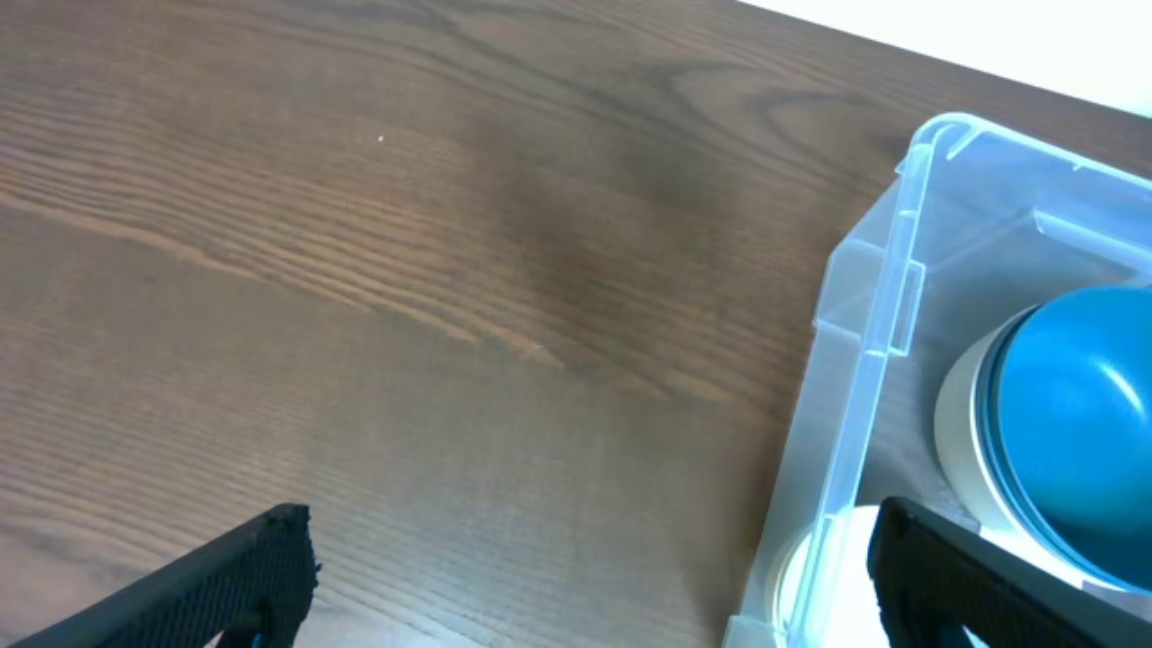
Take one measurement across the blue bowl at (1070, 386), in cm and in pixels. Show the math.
Real size ~ 14.7 cm
Edges: (1067, 296), (1067, 558)
Size in the image = 558 - 296 = 262 px
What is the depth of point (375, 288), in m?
0.403
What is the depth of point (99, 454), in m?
0.359
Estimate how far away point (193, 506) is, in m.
0.355
